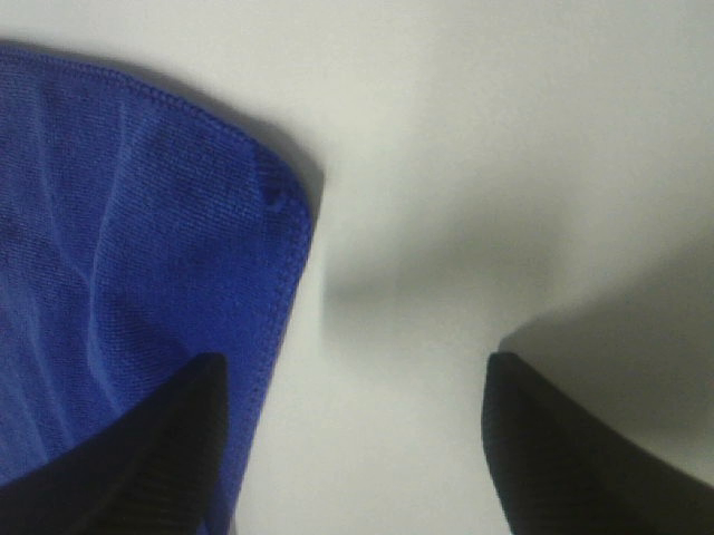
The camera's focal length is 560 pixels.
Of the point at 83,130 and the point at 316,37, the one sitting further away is the point at 83,130.
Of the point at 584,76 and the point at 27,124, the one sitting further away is the point at 27,124.
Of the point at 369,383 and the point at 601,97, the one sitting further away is the point at 369,383.
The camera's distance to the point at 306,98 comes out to 14.1 centimetres.
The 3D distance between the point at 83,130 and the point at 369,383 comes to 11.5 centimetres.
